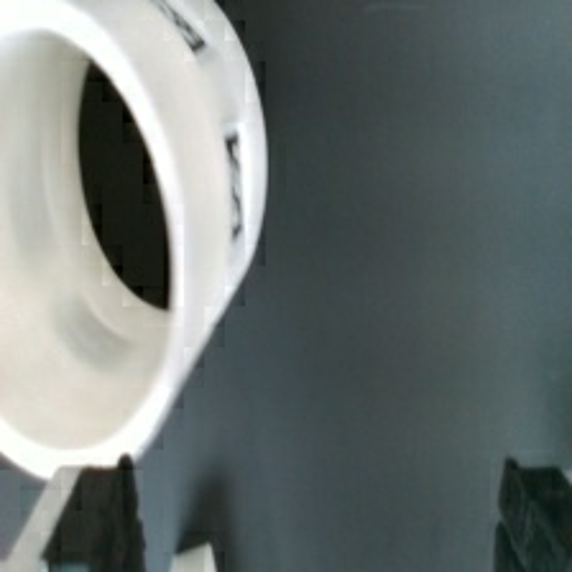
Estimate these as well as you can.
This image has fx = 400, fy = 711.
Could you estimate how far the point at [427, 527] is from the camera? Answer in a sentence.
The z-distance from the camera to the point at [427, 527] is 221 millimeters.
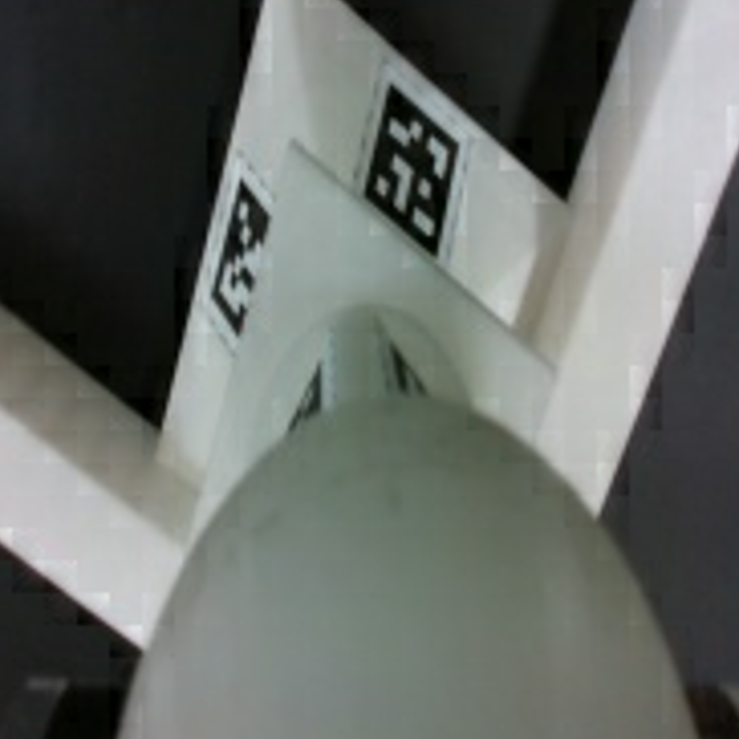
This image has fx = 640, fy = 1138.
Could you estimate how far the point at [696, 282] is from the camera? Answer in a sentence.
The z-distance from the camera to the point at [696, 282] is 187 millimeters.
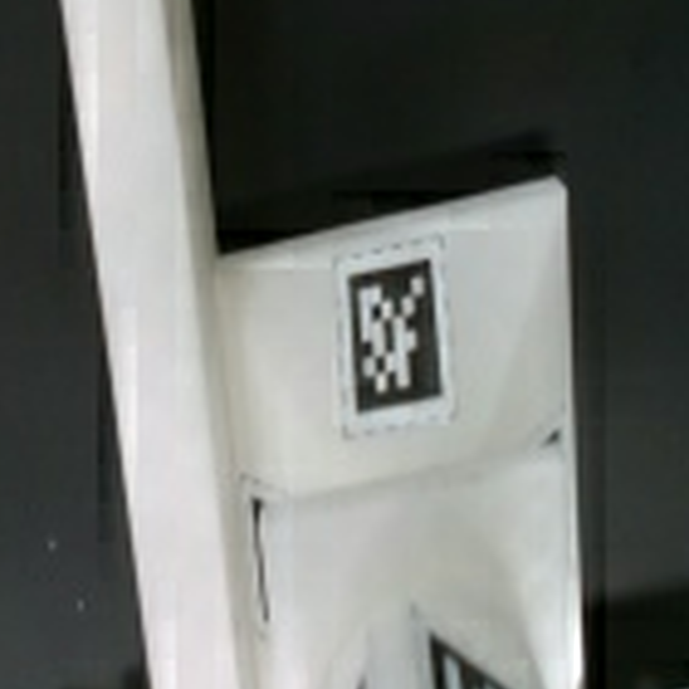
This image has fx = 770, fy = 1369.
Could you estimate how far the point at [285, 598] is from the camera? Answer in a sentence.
The z-distance from the camera to the point at [285, 598] is 143 millimeters.
